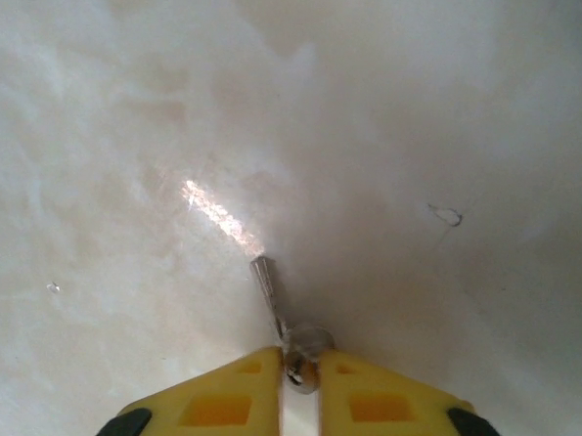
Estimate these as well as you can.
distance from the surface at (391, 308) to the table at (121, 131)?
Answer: about 7.6 centimeters
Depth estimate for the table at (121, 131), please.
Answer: about 9.2 centimeters
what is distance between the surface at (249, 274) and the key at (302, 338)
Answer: about 2.0 centimeters
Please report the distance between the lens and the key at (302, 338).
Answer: about 9.2 centimeters
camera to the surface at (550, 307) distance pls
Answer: about 7.9 centimeters
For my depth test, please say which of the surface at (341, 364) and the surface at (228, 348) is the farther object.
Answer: the surface at (228, 348)
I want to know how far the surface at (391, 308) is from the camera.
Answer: about 8.7 centimeters
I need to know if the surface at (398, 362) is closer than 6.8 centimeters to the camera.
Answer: nope
